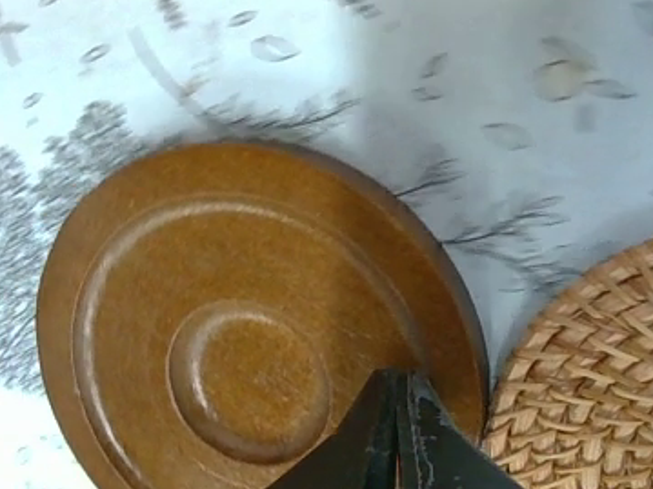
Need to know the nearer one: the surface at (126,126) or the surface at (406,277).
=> surface at (406,277)
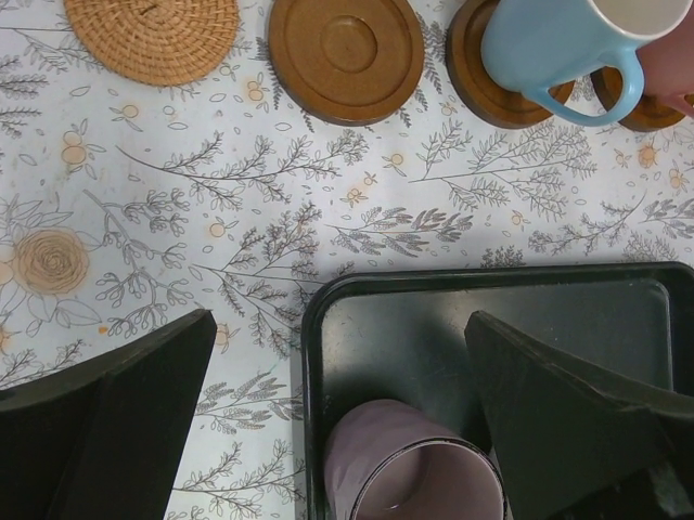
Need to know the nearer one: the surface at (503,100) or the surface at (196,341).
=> surface at (196,341)
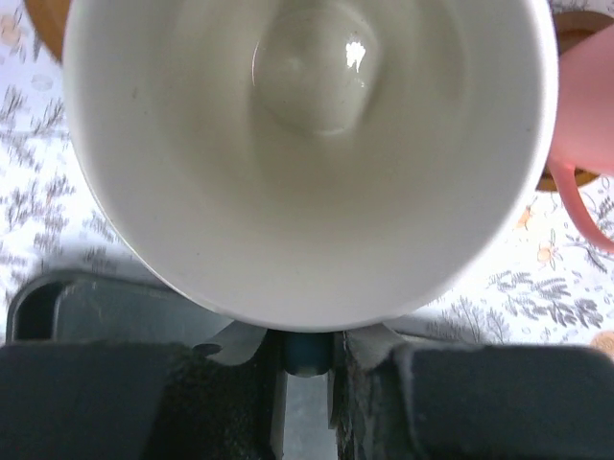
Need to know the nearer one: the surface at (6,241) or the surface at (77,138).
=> surface at (77,138)
